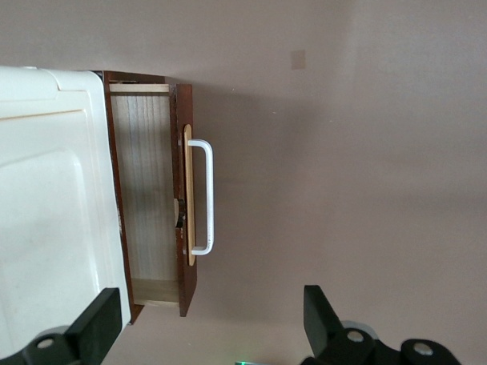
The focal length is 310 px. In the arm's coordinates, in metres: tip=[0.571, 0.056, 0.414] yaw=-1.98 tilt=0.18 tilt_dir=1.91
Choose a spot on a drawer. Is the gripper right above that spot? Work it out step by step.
Drawer: pixel (151, 197)
Spot straight below the gripper: (254, 141)
Error right in the picture ≈ -0.137 m
Error up in the picture ≈ -0.054 m
Picture right, in the arm's axes = (cos(yaw), sin(yaw)) = (cos(-1.98), sin(-1.98)) = (-0.398, -0.917)
Picture up, in the arm's axes = (-sin(yaw), cos(yaw)) = (0.917, -0.398)
Move = error right * picture right + error up * picture up = -0.137 * (-0.398, -0.917) + (-0.054) * (0.917, -0.398) = (0.005, 0.147) m
New position = tip + move = (0.571, 0.056) + (0.005, 0.147) = (0.576, 0.203) m
Length of the move = sqrt(0.005^2 + 0.147^2) = 0.147 m
Lined up (within 0.02 m)? 0.147 >= 0.02, so no
